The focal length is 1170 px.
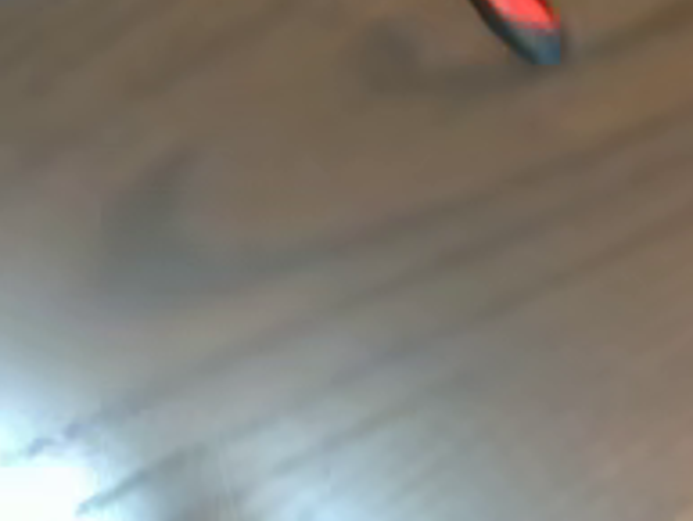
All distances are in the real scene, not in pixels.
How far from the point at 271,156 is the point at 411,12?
47mm

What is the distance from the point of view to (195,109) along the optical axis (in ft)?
0.941

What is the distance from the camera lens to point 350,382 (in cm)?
31.7

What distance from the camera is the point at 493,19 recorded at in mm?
293

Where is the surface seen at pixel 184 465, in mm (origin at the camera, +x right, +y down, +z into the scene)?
(-44, 55, 311)

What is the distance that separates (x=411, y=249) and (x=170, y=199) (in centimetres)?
6.4

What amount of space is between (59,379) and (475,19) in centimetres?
13.6

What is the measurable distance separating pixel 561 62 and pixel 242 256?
3.57 inches

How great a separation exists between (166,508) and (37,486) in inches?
1.42

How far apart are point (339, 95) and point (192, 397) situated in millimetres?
86

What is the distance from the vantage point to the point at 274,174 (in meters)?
0.296

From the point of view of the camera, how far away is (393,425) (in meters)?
0.323

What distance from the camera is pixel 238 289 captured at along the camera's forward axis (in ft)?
0.990

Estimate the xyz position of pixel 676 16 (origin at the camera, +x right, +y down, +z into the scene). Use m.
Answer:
(0.077, -0.058, 0.312)

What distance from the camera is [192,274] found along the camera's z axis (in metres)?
0.298

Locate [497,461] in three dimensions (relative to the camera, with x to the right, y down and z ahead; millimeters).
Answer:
(40, 56, 334)

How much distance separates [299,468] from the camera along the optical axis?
0.319 m

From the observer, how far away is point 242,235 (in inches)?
11.74
